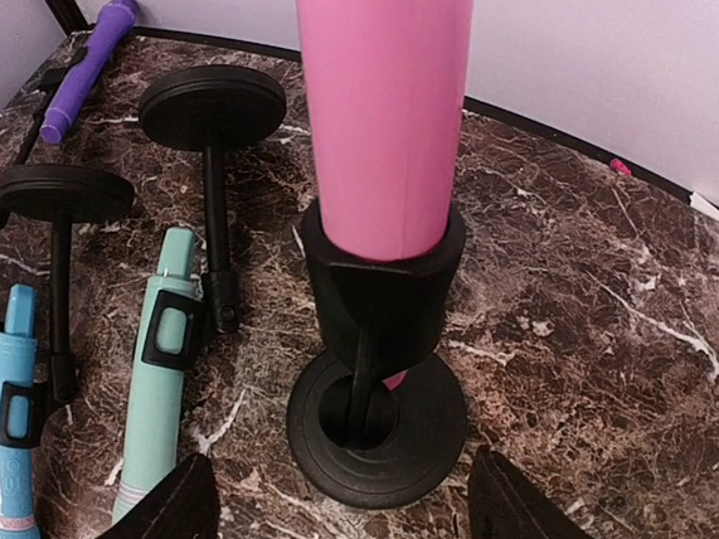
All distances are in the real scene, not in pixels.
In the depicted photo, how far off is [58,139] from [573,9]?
0.457 m

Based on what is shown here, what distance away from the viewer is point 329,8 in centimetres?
6.3

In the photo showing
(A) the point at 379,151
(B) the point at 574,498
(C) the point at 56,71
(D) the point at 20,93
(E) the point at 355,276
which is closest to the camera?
(A) the point at 379,151

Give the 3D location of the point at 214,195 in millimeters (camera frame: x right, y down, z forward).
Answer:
(-100, -51, 283)

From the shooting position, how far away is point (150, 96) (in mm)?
247

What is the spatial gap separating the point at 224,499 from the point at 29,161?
0.393 meters

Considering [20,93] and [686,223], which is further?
[20,93]

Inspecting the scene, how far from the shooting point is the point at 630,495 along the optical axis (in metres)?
0.234

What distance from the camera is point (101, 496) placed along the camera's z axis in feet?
0.789

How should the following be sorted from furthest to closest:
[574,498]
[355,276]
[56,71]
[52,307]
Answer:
1. [56,71]
2. [52,307]
3. [574,498]
4. [355,276]

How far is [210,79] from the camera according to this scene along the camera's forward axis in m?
0.243

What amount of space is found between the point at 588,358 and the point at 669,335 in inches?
3.17

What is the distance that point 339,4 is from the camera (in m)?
0.062

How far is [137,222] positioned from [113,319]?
0.084m

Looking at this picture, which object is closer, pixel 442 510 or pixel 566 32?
pixel 442 510

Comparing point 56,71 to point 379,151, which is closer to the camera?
point 379,151

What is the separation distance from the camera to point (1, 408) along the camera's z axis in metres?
0.207

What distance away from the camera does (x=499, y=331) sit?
0.932ft

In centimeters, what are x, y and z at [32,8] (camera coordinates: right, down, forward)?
(-46.1, -36.8, 40.7)

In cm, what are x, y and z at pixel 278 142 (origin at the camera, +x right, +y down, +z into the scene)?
(-6.8, -10.7, 34.9)

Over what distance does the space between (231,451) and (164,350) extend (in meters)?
0.081

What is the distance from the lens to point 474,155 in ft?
1.115

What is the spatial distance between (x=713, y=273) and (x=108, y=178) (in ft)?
1.611
